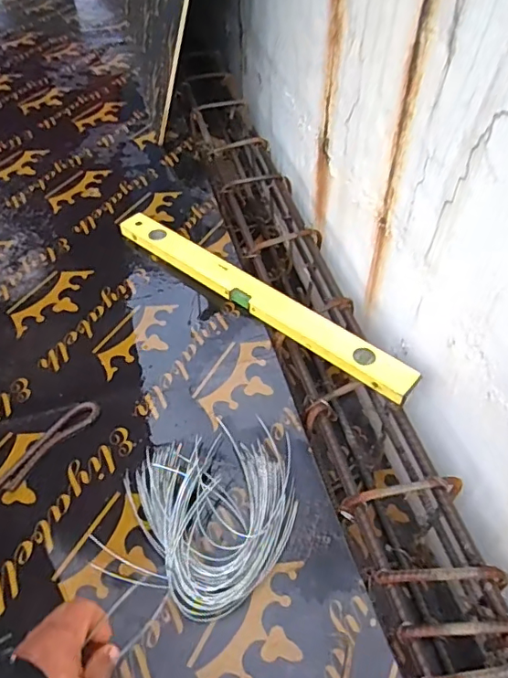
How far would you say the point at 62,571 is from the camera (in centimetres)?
57.6

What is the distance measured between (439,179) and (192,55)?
1.296m

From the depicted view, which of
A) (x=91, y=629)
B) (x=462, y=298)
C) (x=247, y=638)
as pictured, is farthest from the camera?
(x=462, y=298)

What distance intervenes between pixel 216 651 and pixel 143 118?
1.159 meters

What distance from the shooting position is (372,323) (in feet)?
3.055

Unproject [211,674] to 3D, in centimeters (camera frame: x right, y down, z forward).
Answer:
(-4.1, 32.5, 50.7)

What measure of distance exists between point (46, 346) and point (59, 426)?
155 mm

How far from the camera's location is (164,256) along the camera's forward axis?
2.981ft

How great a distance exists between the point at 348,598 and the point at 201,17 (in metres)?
1.655

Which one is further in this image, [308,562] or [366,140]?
[366,140]

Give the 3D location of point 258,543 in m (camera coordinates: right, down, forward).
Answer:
(0.005, 0.224, 0.575)

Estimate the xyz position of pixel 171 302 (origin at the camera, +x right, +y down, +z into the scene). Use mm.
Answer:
(-134, -59, 852)

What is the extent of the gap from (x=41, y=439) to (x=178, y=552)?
24.8cm

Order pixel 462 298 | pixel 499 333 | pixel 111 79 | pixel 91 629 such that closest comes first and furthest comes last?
pixel 91 629
pixel 499 333
pixel 462 298
pixel 111 79

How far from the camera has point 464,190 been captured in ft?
1.955

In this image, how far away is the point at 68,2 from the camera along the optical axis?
6.161ft

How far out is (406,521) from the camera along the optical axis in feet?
2.809

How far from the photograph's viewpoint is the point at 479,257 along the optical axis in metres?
0.592

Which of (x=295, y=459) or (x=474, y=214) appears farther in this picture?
(x=295, y=459)

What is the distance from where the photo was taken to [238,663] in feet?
1.679

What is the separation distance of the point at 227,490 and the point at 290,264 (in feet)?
2.407

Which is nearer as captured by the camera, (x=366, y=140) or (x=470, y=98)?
(x=470, y=98)

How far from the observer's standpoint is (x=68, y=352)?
30.65 inches
